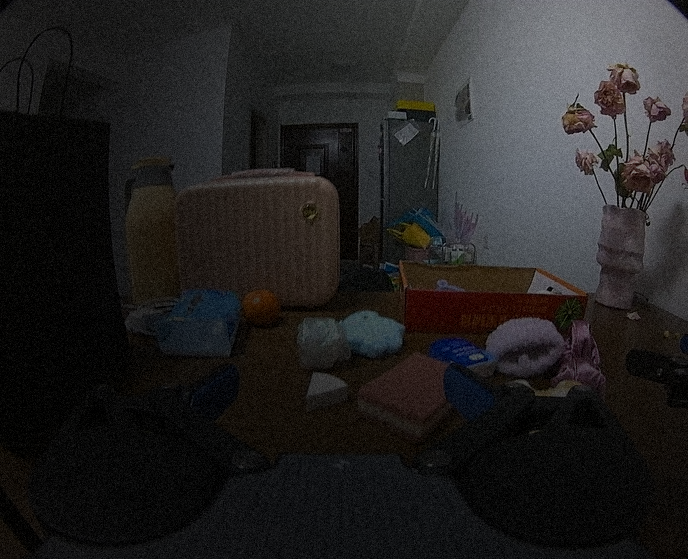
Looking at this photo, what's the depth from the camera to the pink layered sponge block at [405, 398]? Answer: 0.26 meters
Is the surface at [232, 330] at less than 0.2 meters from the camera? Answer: no
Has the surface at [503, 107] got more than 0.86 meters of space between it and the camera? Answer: yes
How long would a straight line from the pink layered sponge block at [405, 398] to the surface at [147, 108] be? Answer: 3.36 meters
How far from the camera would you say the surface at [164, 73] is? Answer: 2.23 meters
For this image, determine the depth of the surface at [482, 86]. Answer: 1.69 meters
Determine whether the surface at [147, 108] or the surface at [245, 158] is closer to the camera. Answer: the surface at [147, 108]
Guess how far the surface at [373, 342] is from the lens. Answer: 0.40 meters
